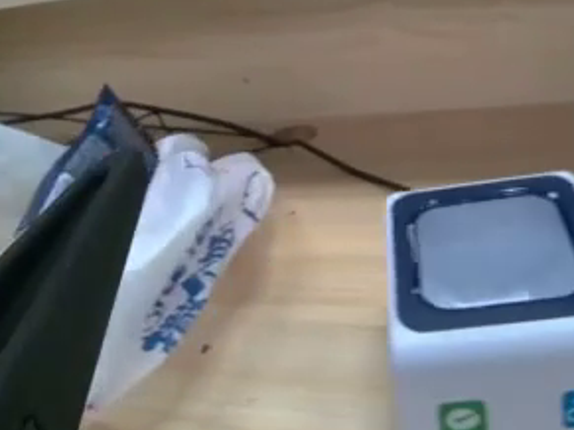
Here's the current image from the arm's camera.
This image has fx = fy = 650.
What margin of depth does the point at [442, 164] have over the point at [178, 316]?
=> 16.6 centimeters.
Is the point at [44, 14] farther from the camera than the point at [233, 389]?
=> Yes.
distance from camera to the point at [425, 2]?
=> 52.1 centimeters.
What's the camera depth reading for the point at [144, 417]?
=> 32.3 centimeters.
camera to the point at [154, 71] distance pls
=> 64.1 centimeters.
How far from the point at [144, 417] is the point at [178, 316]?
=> 5.2 centimeters.
